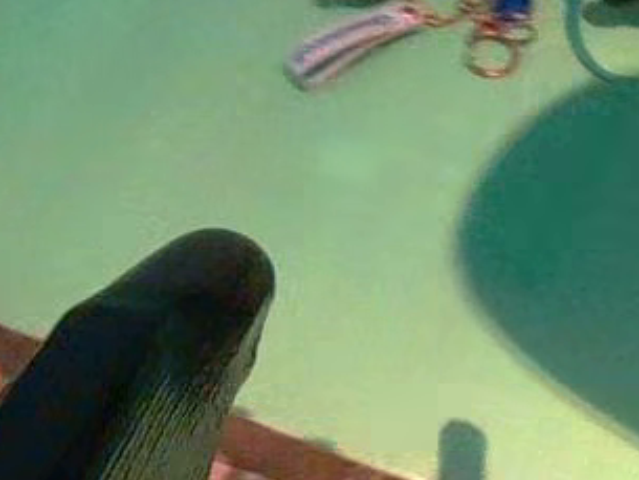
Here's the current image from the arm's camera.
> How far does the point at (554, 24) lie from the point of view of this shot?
About 36.8 centimeters from the camera.
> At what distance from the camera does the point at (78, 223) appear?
It's roughly 35.8 centimeters from the lens.
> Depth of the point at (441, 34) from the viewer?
37.4 centimeters from the camera.
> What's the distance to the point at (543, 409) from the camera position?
The point at (543, 409) sits about 29.5 centimeters away.
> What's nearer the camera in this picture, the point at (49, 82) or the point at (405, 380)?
The point at (405, 380) is closer to the camera.
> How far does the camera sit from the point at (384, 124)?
Estimated at 35.7 centimeters.
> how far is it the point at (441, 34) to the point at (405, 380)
Around 15.7 centimeters.
